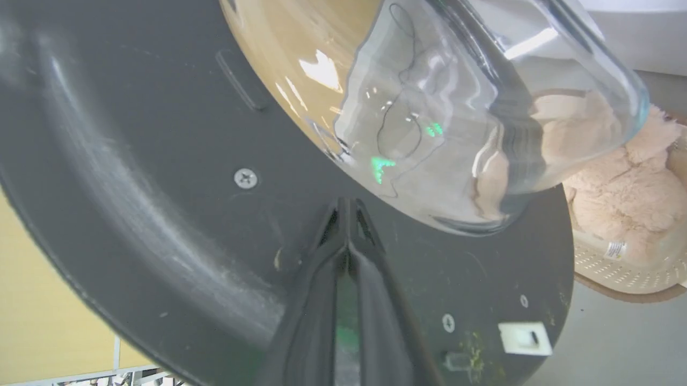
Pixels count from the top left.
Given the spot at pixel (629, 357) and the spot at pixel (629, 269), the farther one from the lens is the spot at pixel (629, 357).
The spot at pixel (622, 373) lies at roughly 0.40 m from the camera.
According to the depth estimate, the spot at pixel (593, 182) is 0.37 m from the camera.
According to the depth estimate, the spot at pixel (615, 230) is 0.36 m from the camera.
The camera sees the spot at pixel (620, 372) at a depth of 0.40 m.
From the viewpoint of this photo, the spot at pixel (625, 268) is 0.33 m away.
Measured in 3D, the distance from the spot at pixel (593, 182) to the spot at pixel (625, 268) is 0.12 m.
